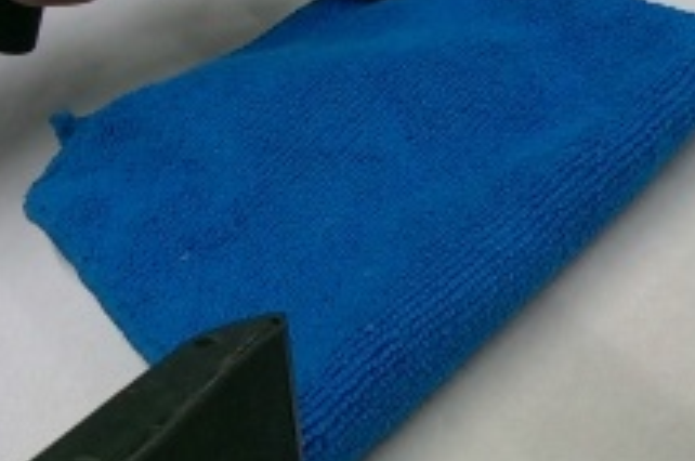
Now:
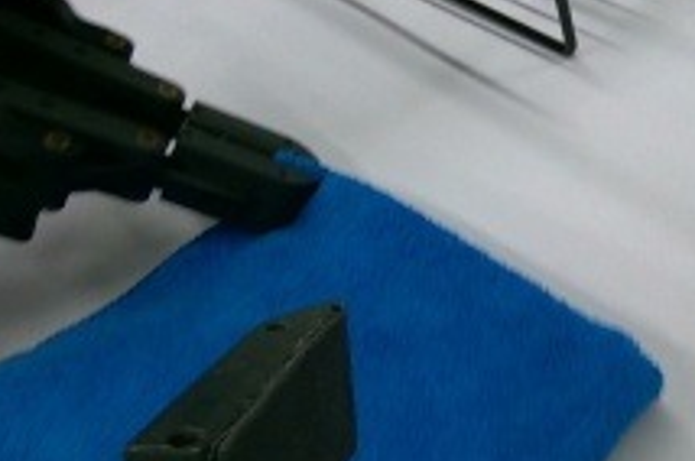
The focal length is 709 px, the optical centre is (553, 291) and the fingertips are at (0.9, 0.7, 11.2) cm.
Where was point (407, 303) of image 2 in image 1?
[512, 27]
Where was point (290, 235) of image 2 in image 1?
out of view
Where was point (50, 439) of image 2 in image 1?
[201, 129]
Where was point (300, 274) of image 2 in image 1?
[410, 23]
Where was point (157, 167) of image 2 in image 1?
out of view
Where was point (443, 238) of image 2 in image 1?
out of view
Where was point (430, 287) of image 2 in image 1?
[534, 12]
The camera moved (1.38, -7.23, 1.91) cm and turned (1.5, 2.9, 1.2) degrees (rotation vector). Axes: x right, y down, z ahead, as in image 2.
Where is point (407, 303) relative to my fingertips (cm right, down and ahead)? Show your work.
Match in image 1: (512, 27)
Lens distortion: small
Without the rotation = (512, 27) rotated by (-1.5, -2.9, -1.2) degrees = (471, 48)
Shift in y = 48 - 303 = -255 px
Pixels from centre = 48 - 291 = -243 px
Depth = (focal length * move down - pixels from centre * move ahead) / shift = (709 * (-7.23) - (-243) * 1.91) / (-255) = (-5126.07 - (-464.13)) / (-255) = -4661.94 / (-255) = 18.3 cm
Right of the camera = (x - centre x) * depth / focal length = (407 - 553) * 18.3 / 709 = -3.8 cm
Down from the camera = (y - centre y) * depth / focal length = (303 - 291) * 18.3 / 709 = 0.3 cm
From the fingertips = (right, down, depth) - fingertips = (-3.8, 0.3, 18.3) - (0.9, 0.7, 11.2) = (-4.7, -0.4, 7.1) cm
Between the fingers? no
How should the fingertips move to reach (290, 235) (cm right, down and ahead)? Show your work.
Match in image 1: out of view, so can't triangulate
Depth by eye ~ 20.8 cm
Right of the camera = (x - centre x) * depth / focal length = (290 - 553) * 20.8 / 709 = -7.7 cm
Down from the camera = (y - centre y) * depth / focal length = (235 - 291) * 20.8 / 709 = -1.6 cm
From the fingertips = (right, down, depth) - fingertips = (-7.7, -1.6, 20.8) - (0.9, 0.7, 11.2) = (-8.6, -2.3, 9.6) cm
Between the fingers? no
